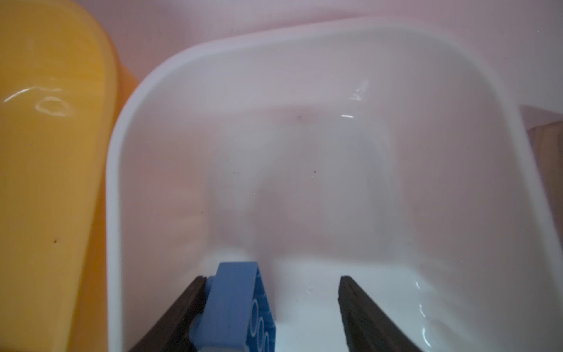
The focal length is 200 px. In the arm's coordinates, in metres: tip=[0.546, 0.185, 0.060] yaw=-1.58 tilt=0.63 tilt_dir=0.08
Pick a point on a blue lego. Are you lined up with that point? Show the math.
Blue lego: at (235, 325)
Where the gripper would land if it went straight down: (267, 287)
Gap right in the image ≈ -0.009 m
Gap up in the image ≈ -0.002 m
Image right, in the arm's axes = (cos(yaw), sin(yaw)) = (cos(-1.58), sin(-1.58)) = (-0.009, -1.000)
Image up, in the arm's axes = (-sin(yaw), cos(yaw)) = (1.000, -0.009)
Move = gap right × image right + gap up × image up = -0.009 × (-0.009, -1.000) + (-0.002) × (1.000, -0.009) = (-0.002, 0.009) m
Goal = tip + move = (0.546, 0.185) + (-0.002, 0.009) = (0.544, 0.194) m
Length of the move = √((-0.002)² + 0.009²) = 0.009 m
Lined up (within 0.02 m)? 0.009 < 0.02, so yes
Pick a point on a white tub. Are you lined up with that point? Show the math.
White tub: at (325, 150)
Where the gripper would land if it went straight down: (267, 287)
Gap right in the image ≈ 0.037 m
Gap up in the image ≈ 0.071 m
Image right, in the arm's axes = (cos(yaw), sin(yaw)) = (cos(-1.58), sin(-1.58)) = (-0.009, -1.000)
Image up, in the arm's axes = (-sin(yaw), cos(yaw)) = (1.000, -0.009)
Move = gap right × image right + gap up × image up = 0.037 × (-0.009, -1.000) + 0.071 × (1.000, -0.009) = (0.071, -0.038) m
Goal = tip + move = (0.546, 0.185) + (0.071, -0.038) = (0.617, 0.147) m
Length of the move = √(0.071² + (-0.038)²) = 0.081 m
Lined up (within 0.02 m)? 0.081 ≥ 0.02, so no
